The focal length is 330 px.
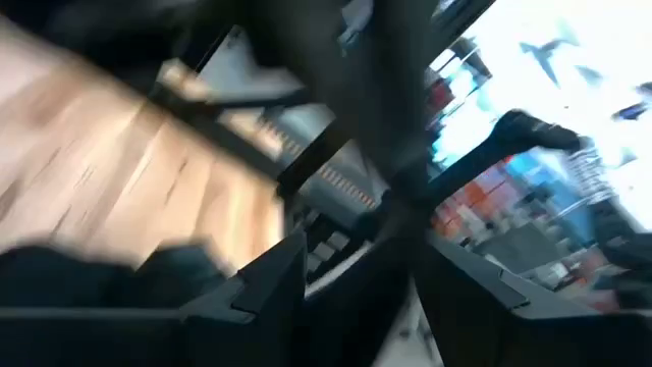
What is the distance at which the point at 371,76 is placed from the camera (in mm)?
89

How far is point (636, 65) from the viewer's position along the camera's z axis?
324.7 cm

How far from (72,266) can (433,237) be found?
1.007ft

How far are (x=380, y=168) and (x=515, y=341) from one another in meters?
0.051

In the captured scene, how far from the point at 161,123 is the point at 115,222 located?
8.34 inches

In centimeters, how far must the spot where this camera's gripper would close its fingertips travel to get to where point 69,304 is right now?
26.5

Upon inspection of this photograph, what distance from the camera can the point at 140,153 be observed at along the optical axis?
424mm

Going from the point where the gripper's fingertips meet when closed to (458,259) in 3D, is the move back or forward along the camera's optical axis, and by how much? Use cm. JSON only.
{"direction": "back", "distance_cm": 3.1}

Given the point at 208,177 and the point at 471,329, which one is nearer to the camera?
the point at 471,329

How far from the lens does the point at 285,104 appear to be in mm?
544

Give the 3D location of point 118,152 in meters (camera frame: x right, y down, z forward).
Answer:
(-0.256, -0.042, 0.399)

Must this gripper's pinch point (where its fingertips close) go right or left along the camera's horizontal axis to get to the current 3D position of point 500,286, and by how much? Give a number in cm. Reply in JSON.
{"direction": "right", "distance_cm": 2.4}

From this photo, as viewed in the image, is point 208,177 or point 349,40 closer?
point 349,40

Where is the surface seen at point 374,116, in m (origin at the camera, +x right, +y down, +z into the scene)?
(0.012, -0.019, 0.090)

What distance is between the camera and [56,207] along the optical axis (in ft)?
0.993

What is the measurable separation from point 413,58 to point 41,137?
40.4 centimetres

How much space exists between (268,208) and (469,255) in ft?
1.641

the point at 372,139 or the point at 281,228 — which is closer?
the point at 372,139

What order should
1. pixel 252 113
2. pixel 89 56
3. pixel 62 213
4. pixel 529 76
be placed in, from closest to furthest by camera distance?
pixel 62 213 → pixel 89 56 → pixel 252 113 → pixel 529 76

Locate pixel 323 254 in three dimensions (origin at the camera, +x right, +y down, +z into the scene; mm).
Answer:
(-11, 148, 728)

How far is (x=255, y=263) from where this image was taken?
0.076 meters

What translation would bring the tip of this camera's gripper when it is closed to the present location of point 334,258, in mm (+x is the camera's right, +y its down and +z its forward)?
(3, 140, 629)

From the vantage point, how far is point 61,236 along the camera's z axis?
0.291m

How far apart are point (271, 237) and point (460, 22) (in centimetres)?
42.4

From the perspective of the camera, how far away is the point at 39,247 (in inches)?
10.47

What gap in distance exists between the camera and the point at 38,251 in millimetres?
262

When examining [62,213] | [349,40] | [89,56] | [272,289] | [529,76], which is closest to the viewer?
[272,289]
